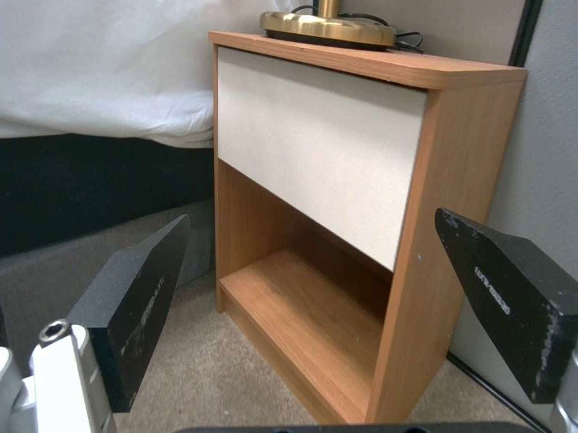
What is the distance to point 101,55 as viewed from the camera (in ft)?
1.45

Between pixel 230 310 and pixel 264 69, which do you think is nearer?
pixel 264 69

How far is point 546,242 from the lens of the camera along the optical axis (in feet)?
1.60

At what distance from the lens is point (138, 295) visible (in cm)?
8.9

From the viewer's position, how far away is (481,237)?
100mm

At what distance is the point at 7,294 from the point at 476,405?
2.751ft

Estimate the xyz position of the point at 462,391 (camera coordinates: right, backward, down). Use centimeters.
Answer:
(35.4, -63.1, 26.7)

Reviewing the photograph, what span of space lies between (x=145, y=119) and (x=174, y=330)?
31.5 centimetres

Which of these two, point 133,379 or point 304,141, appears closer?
point 133,379

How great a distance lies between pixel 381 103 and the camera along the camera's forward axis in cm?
31.8

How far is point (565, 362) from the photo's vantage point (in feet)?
0.25

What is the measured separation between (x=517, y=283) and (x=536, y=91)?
19.68 inches

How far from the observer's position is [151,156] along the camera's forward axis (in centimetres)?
57.2

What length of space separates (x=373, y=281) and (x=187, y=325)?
0.42 meters

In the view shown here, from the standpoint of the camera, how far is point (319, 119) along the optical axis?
0.39 m

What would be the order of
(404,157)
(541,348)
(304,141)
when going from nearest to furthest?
(541,348) < (404,157) < (304,141)

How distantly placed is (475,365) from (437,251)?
34.8cm

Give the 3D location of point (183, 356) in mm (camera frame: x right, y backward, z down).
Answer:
(-198, -582, 196)

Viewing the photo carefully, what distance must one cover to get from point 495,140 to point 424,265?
7.62 inches

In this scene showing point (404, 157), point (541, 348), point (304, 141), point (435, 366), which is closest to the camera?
point (541, 348)

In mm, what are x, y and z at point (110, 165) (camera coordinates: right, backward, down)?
(-308, -535, -67)
